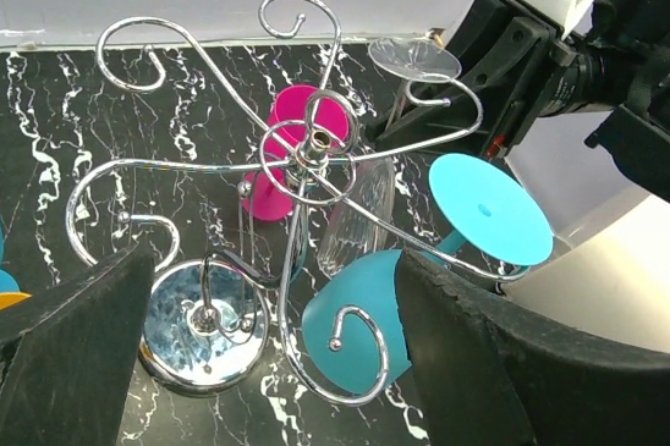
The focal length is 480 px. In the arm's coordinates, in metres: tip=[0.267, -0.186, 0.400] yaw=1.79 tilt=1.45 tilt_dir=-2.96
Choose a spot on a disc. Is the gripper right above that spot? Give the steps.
Disc: at (485, 204)
Where the gripper would land: (147, 421)
Gap right in the image ≈ 0.136 m
Gap up in the image ≈ 0.072 m
Image right, in the arm's axes = (cos(yaw), sin(yaw)) = (cos(1.79), sin(1.79)) = (-0.217, 0.976)
Image up, in the arm's axes = (-sin(yaw), cos(yaw)) = (-0.976, -0.217)
Move = gap right × image right + gap up × image up = 0.136 × (-0.217, 0.976) + 0.072 × (-0.976, -0.217) = (-0.100, 0.117) m
New position = tip + move = (0.267, -0.186) + (-0.100, 0.117) = (0.167, -0.069) m
Distance to move = √((-0.100)² + 0.117²) = 0.154 m
Lined up (within 0.02 m)? 0.154 ≥ 0.02, so no
